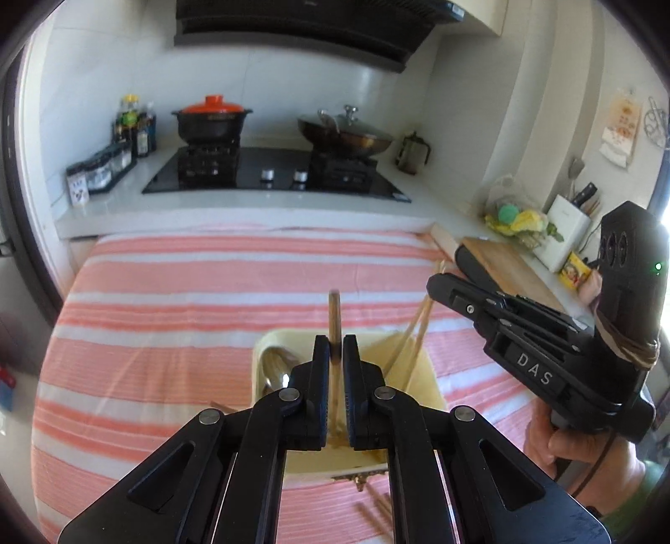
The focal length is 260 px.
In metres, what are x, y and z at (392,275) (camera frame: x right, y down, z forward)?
(0.123, -0.002, 0.526)

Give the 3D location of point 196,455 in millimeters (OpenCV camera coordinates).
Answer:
(-33, 44, 46)

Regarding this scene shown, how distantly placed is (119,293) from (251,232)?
306 millimetres

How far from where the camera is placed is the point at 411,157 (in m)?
1.024

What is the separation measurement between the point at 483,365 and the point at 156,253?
0.649 metres

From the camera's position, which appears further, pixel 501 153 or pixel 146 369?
pixel 501 153

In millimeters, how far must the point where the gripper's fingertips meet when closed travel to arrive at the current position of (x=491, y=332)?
82

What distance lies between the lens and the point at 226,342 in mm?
329

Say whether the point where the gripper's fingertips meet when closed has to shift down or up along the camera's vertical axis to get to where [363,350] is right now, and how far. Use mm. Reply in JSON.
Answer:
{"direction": "down", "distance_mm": 39}

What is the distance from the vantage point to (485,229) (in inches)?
29.92

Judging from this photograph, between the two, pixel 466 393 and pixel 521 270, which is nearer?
pixel 466 393

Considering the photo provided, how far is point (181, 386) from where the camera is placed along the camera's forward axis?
0.261 meters

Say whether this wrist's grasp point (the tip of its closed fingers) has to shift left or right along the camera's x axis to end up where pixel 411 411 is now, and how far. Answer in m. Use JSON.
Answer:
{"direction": "right", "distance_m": 0.023}

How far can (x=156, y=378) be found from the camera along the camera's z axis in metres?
0.256

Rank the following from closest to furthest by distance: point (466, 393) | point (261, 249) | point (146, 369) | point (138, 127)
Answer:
point (146, 369) → point (466, 393) → point (261, 249) → point (138, 127)

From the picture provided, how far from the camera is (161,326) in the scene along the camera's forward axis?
12.38 inches

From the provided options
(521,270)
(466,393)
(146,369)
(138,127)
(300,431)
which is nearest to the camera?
(300,431)

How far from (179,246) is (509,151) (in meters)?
1.033

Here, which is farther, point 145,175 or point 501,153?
point 501,153

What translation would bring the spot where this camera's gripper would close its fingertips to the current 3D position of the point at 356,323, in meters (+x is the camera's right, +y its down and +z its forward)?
(0.039, 0.040, 0.279)

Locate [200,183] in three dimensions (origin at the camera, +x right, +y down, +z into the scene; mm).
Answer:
(-330, -233, 560)

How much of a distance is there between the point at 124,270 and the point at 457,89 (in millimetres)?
1218

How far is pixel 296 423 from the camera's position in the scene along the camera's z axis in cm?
6.8

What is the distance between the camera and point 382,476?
233 millimetres

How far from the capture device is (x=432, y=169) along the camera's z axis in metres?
0.969

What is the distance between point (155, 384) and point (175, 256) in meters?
0.263

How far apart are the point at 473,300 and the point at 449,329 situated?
1.103 feet
